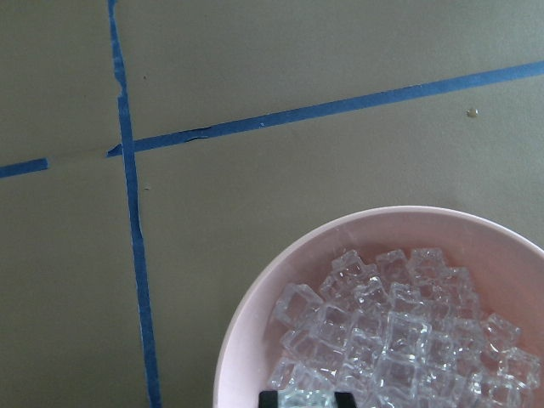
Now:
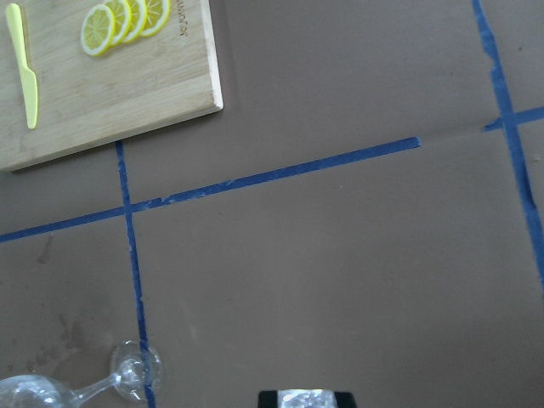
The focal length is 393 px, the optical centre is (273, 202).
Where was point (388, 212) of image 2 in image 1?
[10, 236]
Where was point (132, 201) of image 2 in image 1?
out of view
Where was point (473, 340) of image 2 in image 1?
[75, 376]
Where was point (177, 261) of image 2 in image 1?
out of view
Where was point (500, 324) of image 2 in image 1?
[100, 358]
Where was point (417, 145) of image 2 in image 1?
[45, 167]
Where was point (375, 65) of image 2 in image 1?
[17, 79]
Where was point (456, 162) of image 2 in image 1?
[78, 187]
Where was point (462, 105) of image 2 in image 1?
[90, 129]
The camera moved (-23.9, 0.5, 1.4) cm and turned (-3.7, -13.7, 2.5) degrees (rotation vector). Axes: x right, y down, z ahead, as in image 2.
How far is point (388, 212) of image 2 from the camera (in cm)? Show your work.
In image 1: (10, 236)
Lens distortion: small
Corrected for the turn = (10, 236) rotated by (3.7, 13.7, -2.5) degrees = (131, 216)
Shift in x = 131 - 388 = -257 px
Pixels from centre = 131 - 273 = -142 px
Depth = (focal length * move right - pixels from centre * move ahead) / shift = (393 * (-23.9) - (-142) * 1.4) / (-257) = (-9392.7 - (-198.8)) / (-257) = -9193.9 / (-257) = 35.8 cm
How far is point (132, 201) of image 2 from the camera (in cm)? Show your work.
In image 1: out of view, so can't triangulate
Estimated depth ≈ 45.7 cm
